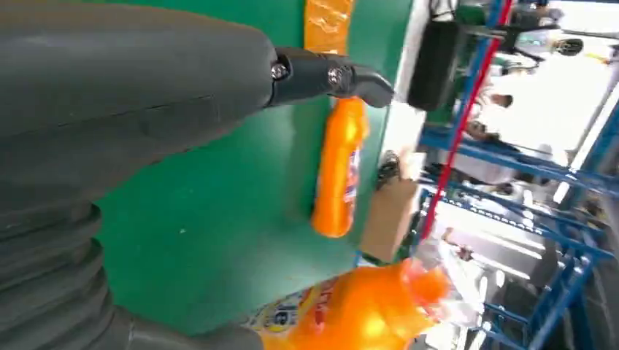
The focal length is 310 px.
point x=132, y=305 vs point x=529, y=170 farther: Point x=529, y=170.
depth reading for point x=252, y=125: 15 inches.
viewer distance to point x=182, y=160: 12 inches.
